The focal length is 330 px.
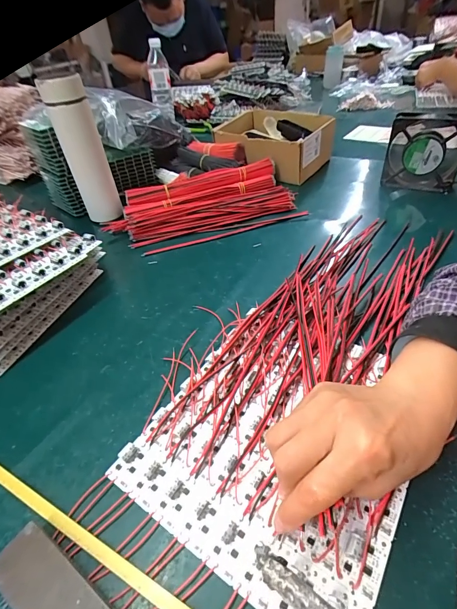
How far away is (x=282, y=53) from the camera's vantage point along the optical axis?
2.01m

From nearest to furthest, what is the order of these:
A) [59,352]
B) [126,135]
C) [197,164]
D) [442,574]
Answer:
[442,574], [59,352], [126,135], [197,164]

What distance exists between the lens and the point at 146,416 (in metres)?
0.31

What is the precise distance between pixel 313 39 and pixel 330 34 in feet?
0.27

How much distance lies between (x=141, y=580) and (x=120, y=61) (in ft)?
6.61

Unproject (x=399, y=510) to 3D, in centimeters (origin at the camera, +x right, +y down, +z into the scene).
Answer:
(12.2, 14.7, 23.7)

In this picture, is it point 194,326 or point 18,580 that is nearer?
point 18,580

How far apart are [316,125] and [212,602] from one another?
0.82 metres

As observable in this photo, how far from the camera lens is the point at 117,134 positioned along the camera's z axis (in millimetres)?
643

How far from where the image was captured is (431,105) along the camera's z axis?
39.02 inches

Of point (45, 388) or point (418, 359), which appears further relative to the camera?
point (45, 388)

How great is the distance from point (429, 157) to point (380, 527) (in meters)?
0.58

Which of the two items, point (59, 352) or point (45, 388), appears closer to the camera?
point (45, 388)

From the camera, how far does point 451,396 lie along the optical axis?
9.22 inches

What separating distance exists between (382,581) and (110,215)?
2.056 ft

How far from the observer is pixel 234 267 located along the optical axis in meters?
0.49

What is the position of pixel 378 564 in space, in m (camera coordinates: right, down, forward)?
(0.098, 0.169, 0.216)

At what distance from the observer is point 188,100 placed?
1258 mm

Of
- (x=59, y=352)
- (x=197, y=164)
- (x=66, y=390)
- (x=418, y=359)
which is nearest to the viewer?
(x=418, y=359)

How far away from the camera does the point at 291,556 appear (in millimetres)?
223

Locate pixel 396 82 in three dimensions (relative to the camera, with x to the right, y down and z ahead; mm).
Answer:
(661, -877, 1309)

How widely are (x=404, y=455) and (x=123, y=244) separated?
1.670 feet

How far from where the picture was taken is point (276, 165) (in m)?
0.67
